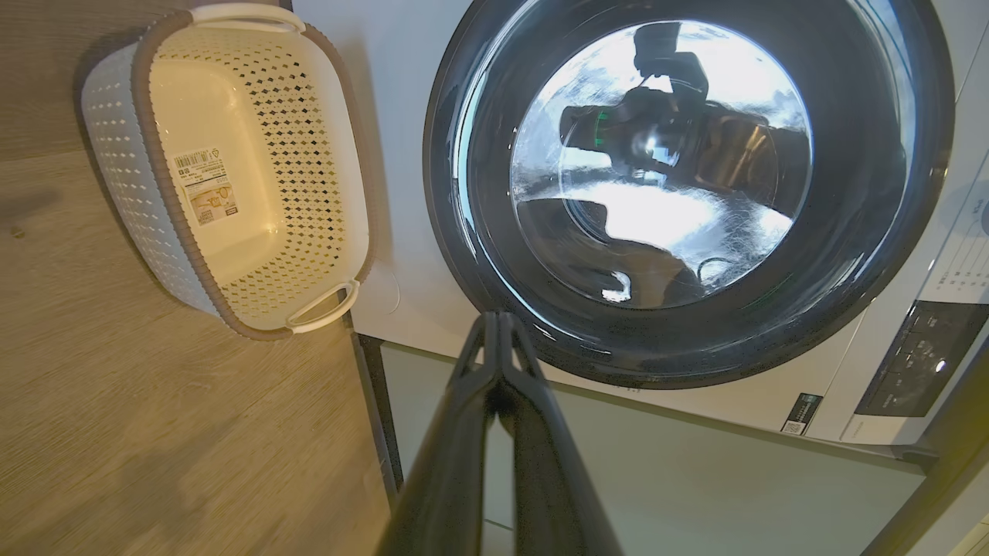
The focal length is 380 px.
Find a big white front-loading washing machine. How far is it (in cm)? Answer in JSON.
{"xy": [691, 199], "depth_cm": 41.3}
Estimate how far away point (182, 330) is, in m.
0.433
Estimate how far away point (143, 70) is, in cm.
25.5
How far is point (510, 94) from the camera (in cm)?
42.6
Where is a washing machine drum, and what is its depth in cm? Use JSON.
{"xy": [684, 157], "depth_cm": 40.3}
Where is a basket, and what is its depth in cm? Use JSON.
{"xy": [225, 128], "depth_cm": 44.5}
